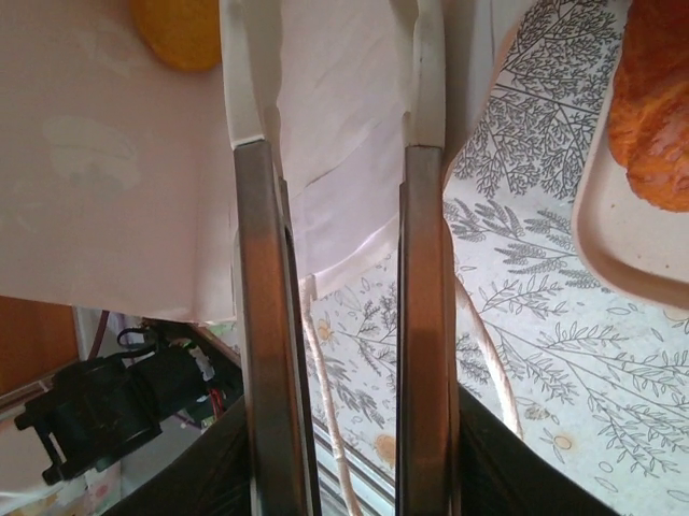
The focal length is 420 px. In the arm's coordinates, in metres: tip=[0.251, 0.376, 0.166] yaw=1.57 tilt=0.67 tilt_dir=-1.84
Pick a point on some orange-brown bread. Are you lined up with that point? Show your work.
Orange-brown bread: at (649, 110)
Where the gripper would land if lowered straight down: (354, 402)
Error right in the image ≈ 0.039 m
Error up in the image ≈ 0.064 m
Image right, in the arm's axes = (cos(yaw), sin(yaw)) = (cos(1.57), sin(1.57)) = (0.001, 1.000)
Image up, in the arm's axes = (-sin(yaw), cos(yaw)) = (-1.000, 0.001)
Move = error right × image right + error up × image up = 0.039 × (0.001, 1.000) + 0.064 × (-1.000, 0.001) = (-0.064, 0.039) m
Target = tip + move = (0.251, 0.376) + (-0.064, 0.039) = (0.187, 0.415) m
Distance to move = √((-0.064)² + 0.039²) = 0.075 m
Lined up (within 0.02 m)? 0.075 ≥ 0.02, so no
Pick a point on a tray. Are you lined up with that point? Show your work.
Tray: at (632, 244)
Where the gripper would land if lowered straight down: (354, 402)
Error right in the image ≈ 0.040 m
Error up in the image ≈ 0.009 m
Image right, in the arm's axes = (cos(yaw), sin(yaw)) = (cos(1.57), sin(1.57)) = (0.001, 1.000)
Image up, in the arm's axes = (-sin(yaw), cos(yaw)) = (-1.000, 0.001)
Move = error right × image right + error up × image up = 0.040 × (0.001, 1.000) + 0.009 × (-1.000, 0.001) = (-0.009, 0.040) m
Target = tip + move = (0.251, 0.376) + (-0.009, 0.040) = (0.242, 0.416) m
Distance to move = √((-0.009)² + 0.040²) = 0.041 m
Lined up (within 0.02 m)? 0.041 ≥ 0.02, so no
